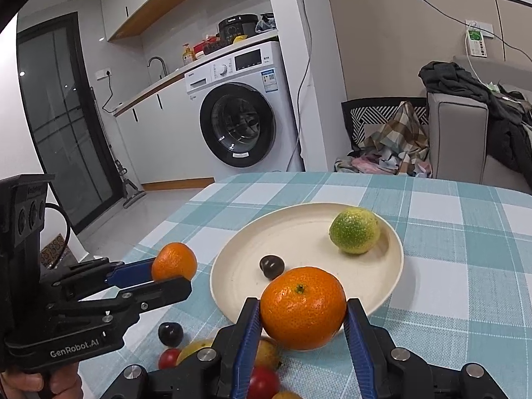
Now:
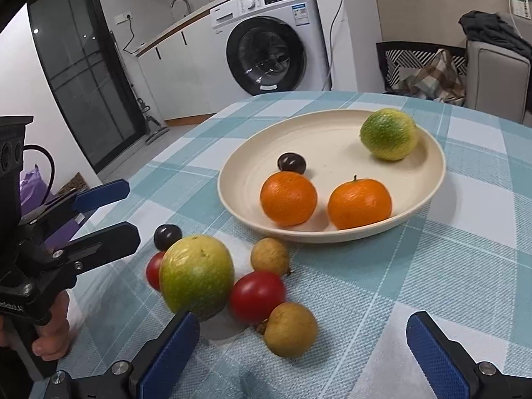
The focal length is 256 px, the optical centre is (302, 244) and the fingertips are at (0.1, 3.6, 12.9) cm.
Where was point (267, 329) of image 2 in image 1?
out of view
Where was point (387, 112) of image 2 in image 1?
[352, 213]
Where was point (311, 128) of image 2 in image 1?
[287, 222]
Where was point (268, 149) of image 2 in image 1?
[250, 244]
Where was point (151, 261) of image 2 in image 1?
[164, 356]
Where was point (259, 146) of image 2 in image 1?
[242, 242]
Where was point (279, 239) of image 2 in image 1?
[269, 341]
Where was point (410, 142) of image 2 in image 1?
[373, 238]
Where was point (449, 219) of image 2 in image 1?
[409, 303]
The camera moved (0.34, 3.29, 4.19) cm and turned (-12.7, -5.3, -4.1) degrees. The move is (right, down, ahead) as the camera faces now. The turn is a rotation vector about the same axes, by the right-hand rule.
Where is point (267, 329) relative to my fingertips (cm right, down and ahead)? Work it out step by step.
Same point in image 1: out of view, so can't triangulate
Depth ≈ 11.6 cm
Right of the camera = (x - centre x) * depth / focal length = (267 - 302) * 11.6 / 256 = -1.6 cm
Down from the camera = (y - centre y) * depth / focal length = (329 - 244) * 11.6 / 256 = 3.9 cm
From the fingertips = (right, down, depth) - fingertips = (-1.6, 3.9, 11.6) - (0.1, 3.6, 12.9) = (-1.7, 0.3, -1.3) cm
Between the fingers? yes
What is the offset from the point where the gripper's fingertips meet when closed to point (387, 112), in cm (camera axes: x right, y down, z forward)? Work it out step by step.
Same point in image 1: (352, 213)
Lens distortion: too large to triangulate
Depth ≈ 19.1 cm
Right of the camera ≈ 7.3 cm
Down from the camera ≈ -11.4 cm
From the fingertips = (right, down, depth) - fingertips = (7.3, -11.4, 19.1) - (0.1, 3.6, 12.9) = (7.2, -15.0, 6.2) cm
Between the fingers? no
